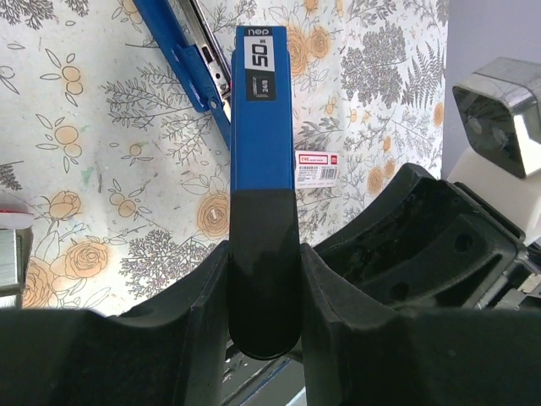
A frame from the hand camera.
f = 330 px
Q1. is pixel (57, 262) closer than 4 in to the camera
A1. Nope

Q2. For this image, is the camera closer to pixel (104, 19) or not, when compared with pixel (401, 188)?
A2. Nope

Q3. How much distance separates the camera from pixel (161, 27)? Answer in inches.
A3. 8.6

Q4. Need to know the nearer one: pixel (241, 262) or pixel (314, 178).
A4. pixel (241, 262)

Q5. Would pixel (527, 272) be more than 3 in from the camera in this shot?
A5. Yep

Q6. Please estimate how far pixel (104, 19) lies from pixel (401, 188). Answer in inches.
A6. 8.2

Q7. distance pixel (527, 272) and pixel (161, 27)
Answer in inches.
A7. 9.6

